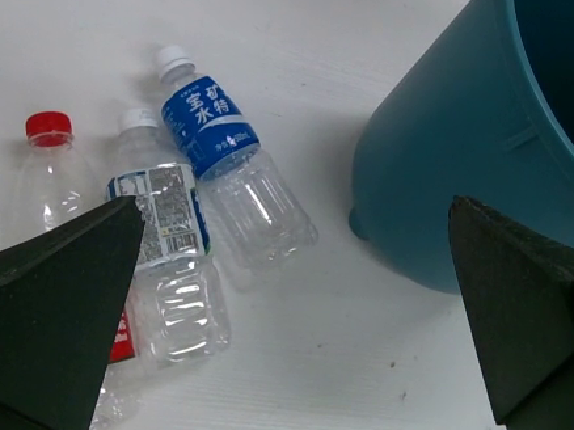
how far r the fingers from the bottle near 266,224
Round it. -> around 27 cm
